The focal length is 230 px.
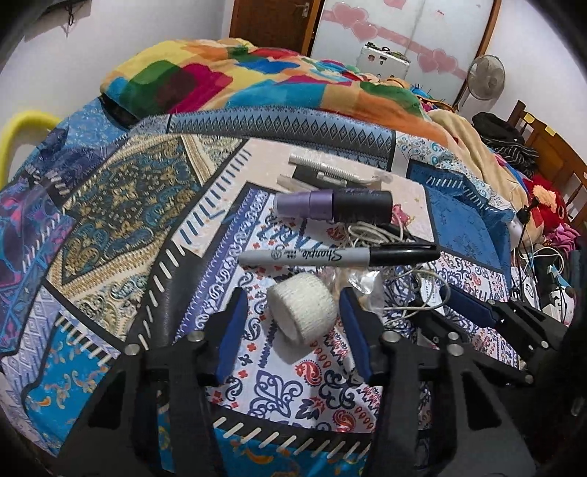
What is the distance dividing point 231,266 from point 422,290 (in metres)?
0.14

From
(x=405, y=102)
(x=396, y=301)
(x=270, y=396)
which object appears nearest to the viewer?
(x=270, y=396)

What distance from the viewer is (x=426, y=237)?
7.17 inches

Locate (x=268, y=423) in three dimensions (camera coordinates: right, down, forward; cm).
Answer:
(-1.3, 9.7, 8.7)

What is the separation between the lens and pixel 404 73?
111.5 cm

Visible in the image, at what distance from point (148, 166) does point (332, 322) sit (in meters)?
0.21

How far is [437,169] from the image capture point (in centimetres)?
28.0

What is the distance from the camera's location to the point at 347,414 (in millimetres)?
95

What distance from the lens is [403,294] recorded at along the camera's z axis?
0.14 meters

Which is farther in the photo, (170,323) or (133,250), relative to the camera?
(133,250)

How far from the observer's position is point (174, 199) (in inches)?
6.26

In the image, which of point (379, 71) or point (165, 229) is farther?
point (379, 71)

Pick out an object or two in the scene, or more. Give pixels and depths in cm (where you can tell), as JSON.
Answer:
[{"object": "clear wrapper", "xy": [363, 283]}, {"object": "white bandage roll", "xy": [301, 312], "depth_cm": 10.0}, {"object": "colourful blanket", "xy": [257, 81], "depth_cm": 34.6}, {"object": "patterned bedspread", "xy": [121, 206], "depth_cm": 15.0}, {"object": "yellow tube", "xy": [15, 128]}, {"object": "Sharpie marker", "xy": [330, 256], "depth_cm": 12.7}]

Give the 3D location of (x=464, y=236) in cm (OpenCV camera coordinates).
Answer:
(19.0, -0.1, 19.8)

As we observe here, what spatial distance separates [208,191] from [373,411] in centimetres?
19.3

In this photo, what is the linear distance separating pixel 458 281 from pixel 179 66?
0.57 metres

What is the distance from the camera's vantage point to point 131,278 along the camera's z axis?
0.387ft

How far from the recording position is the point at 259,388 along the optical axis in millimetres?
98
